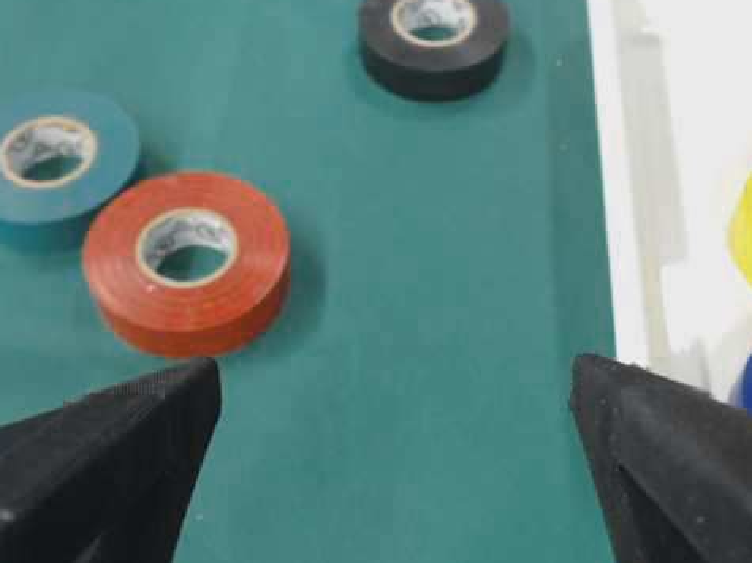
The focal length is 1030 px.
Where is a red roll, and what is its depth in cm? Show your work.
Location: (212, 315)
Edges: (83, 264), (287, 264)
Apparent span = 287 - 83 = 204 px
Actual span ≈ 7.2 cm
Distance from the camera = focal length * actual span / apparent span = 1030 * 7.2 / 204 = 36.4 cm
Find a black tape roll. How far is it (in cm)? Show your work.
Location: (420, 64)
Edges: (360, 34), (507, 34)
Apparent span = 507 - 360 = 147 px
Actual span ≈ 6.2 cm
Distance from the camera = focal length * actual span / apparent span = 1030 * 6.2 / 147 = 43.4 cm
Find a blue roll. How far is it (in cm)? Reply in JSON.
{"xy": [43, 158], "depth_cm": 41.1}
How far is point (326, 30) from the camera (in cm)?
45.9
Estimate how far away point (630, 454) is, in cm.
12.4
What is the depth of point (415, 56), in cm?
42.6
